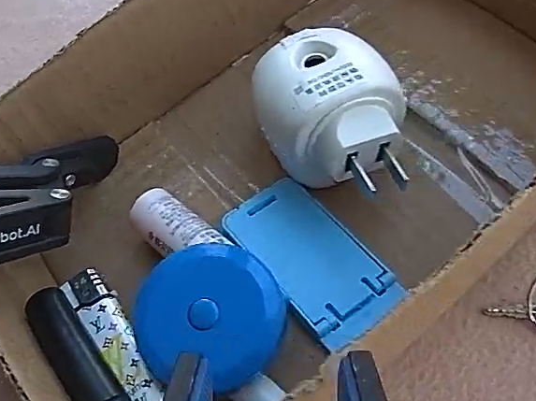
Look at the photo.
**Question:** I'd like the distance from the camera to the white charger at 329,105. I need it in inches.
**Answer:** 7.4 inches.

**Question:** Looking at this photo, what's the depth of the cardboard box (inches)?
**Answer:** I'd estimate 10.0 inches.

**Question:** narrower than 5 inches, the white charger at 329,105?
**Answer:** Yes

